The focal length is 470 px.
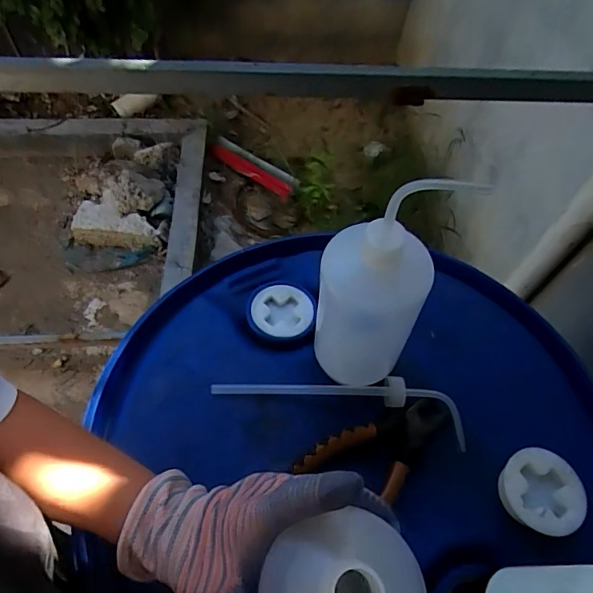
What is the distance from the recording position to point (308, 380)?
482mm

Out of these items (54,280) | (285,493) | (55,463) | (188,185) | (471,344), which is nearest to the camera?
(285,493)

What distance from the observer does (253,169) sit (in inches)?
80.71

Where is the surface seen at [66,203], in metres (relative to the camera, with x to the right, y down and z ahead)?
(-0.995, -0.401, 1.993)

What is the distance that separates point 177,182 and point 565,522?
186.2 centimetres

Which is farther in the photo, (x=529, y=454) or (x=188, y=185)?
(x=188, y=185)

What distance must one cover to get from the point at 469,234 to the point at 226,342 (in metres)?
1.595

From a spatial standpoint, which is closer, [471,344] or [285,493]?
[285,493]

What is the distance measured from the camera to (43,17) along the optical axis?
188.0cm

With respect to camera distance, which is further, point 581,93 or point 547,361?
point 581,93

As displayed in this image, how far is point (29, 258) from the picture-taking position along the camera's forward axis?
1.825 meters

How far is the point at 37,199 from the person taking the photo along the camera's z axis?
2.035 m

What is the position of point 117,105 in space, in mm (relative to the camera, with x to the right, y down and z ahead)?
(-840, -888, 2173)

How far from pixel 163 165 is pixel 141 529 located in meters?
1.936

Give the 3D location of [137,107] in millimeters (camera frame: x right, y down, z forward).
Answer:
(-756, -891, 2201)

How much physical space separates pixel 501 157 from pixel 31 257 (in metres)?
1.795

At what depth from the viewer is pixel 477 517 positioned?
0.432 m

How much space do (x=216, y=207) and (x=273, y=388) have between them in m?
1.585

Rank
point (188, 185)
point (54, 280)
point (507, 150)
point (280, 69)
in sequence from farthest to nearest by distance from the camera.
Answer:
point (188, 185)
point (54, 280)
point (507, 150)
point (280, 69)

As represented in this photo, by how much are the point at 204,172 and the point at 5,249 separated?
0.878 metres

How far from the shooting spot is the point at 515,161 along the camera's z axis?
161.7cm

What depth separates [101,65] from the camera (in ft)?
2.525

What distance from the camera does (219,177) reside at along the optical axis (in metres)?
2.090
